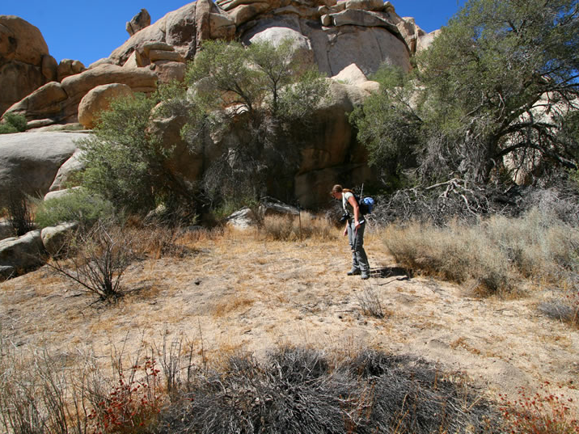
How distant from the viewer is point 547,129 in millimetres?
9885

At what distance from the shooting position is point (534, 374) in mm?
2783

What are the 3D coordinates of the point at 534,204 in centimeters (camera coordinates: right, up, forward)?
(577, 30, 779)

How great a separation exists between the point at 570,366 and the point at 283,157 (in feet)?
33.4

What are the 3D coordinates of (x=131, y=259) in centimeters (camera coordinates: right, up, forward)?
(-332, -90, 710)

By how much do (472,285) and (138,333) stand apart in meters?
4.56

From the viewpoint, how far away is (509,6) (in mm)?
8784

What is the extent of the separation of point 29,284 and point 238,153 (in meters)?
7.14

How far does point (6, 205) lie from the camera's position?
11042 mm

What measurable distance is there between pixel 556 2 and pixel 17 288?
13.7 metres

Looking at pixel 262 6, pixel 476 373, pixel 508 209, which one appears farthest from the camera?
pixel 262 6

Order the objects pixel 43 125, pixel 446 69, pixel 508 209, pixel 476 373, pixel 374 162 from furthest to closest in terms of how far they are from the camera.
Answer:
pixel 43 125, pixel 374 162, pixel 446 69, pixel 508 209, pixel 476 373

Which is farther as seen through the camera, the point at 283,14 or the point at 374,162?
the point at 283,14

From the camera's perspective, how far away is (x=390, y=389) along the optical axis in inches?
95.4

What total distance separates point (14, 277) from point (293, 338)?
21.0 feet

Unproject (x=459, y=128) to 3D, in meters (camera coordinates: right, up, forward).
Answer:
(4.52, 2.36, 8.84)

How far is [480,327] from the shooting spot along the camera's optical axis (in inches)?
147

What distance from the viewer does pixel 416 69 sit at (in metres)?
10.9

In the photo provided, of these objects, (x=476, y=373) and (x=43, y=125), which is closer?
(x=476, y=373)

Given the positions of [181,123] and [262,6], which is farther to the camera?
[262,6]

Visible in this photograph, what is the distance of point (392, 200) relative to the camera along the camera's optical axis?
9.99m

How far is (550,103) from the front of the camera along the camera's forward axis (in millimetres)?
8950

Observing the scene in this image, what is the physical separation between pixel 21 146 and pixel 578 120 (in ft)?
59.7
